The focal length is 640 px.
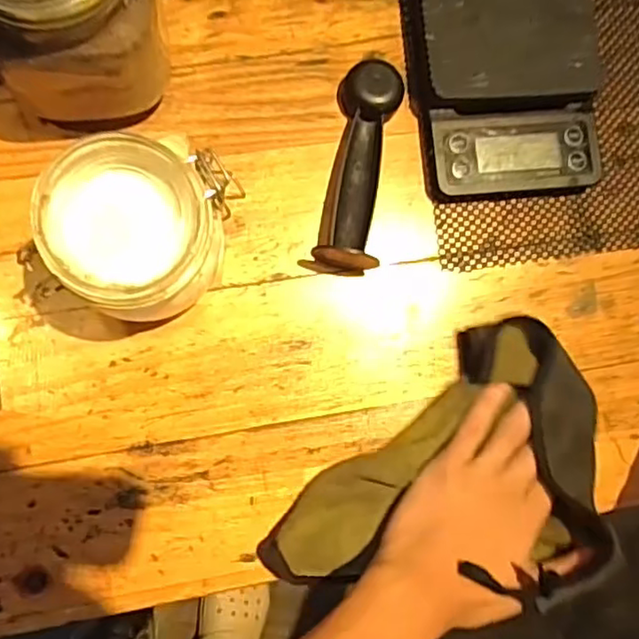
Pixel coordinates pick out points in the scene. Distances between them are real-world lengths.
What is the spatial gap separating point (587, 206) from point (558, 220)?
0.025m

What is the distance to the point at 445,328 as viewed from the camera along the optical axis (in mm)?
464

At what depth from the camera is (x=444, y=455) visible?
0.443 meters

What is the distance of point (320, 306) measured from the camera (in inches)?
18.07

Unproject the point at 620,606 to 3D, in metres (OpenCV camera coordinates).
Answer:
(0.601, 0.572, 1.266)

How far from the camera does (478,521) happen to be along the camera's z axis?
0.415 meters

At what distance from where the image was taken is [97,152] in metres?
0.350

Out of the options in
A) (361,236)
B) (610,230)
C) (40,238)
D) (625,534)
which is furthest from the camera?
(625,534)

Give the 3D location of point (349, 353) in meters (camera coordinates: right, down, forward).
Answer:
(0.021, 0.025, 0.458)

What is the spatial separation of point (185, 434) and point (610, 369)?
1.048 ft

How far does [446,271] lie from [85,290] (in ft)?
0.837

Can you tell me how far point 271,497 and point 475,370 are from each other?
0.551 ft

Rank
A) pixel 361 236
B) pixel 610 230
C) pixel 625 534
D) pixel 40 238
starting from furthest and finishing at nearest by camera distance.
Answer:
pixel 625 534
pixel 610 230
pixel 361 236
pixel 40 238

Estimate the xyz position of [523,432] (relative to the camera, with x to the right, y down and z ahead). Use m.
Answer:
(0.144, 0.080, 0.448)

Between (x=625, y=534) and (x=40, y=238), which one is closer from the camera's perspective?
(x=40, y=238)

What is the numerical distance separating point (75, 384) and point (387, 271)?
233 mm

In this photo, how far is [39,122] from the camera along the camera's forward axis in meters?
0.444

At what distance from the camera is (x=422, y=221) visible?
0.471 metres

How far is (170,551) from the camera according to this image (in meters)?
0.434

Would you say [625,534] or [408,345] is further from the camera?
[625,534]

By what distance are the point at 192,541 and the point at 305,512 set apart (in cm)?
8.1

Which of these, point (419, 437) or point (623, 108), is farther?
point (623, 108)

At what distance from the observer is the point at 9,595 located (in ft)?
1.374
